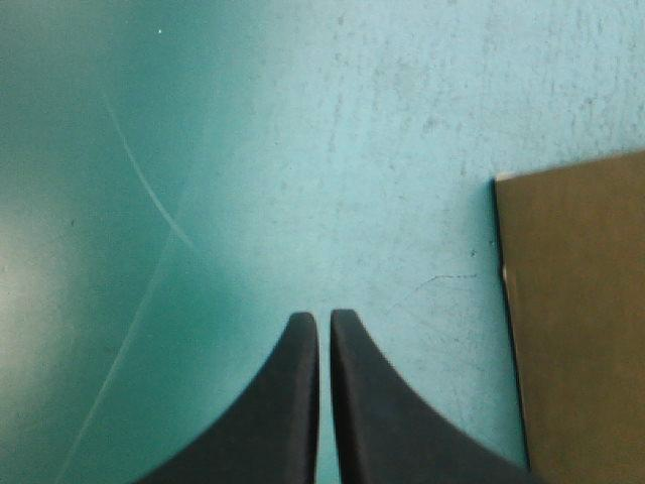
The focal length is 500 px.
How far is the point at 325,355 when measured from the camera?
25.5 cm

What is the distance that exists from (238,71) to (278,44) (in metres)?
0.03

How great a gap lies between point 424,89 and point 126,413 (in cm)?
23.1

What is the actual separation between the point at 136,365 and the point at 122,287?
38 mm

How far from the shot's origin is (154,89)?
0.825 ft

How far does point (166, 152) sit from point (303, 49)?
92 millimetres

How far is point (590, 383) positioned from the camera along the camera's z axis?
0.23m

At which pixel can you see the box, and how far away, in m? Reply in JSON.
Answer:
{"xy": [579, 323], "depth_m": 0.237}

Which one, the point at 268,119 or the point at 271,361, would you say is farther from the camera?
the point at 268,119

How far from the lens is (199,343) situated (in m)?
0.25

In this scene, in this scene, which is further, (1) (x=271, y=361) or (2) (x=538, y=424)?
(2) (x=538, y=424)

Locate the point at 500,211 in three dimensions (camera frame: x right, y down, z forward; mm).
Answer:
(105, -3, 290)

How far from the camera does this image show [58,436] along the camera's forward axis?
230mm

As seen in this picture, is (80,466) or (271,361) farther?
(80,466)

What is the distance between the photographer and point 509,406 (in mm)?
286

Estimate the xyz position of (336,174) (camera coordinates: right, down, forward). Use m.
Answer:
(0.010, -0.023, 0.271)

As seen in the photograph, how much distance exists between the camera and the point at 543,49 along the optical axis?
0.31 metres

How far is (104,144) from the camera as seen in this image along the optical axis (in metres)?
0.24
